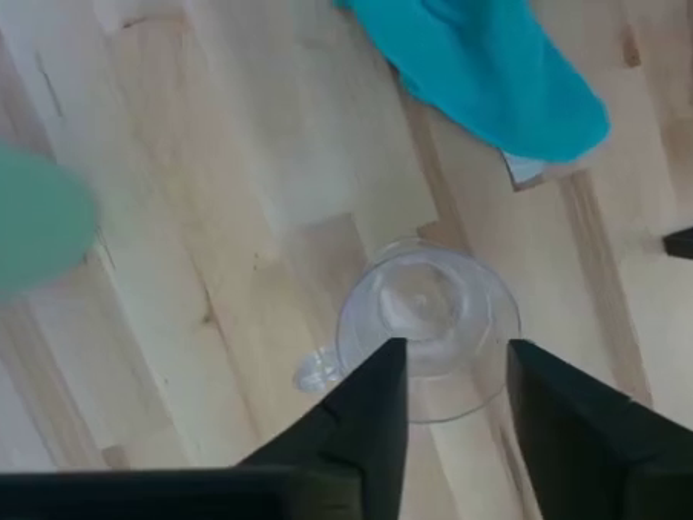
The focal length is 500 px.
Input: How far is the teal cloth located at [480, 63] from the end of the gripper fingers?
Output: The straight-line distance between the gripper tips and the teal cloth located at [480, 63] is 0.168 meters.
